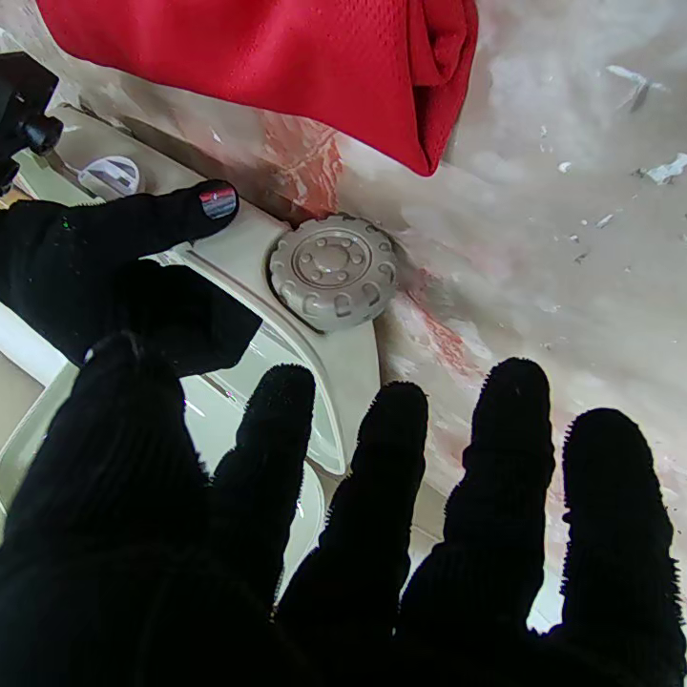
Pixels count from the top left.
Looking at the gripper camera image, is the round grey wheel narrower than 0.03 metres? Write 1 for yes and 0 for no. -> 0
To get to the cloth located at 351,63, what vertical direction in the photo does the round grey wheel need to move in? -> Up.
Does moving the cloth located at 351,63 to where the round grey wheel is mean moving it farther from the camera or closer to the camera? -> Farther.
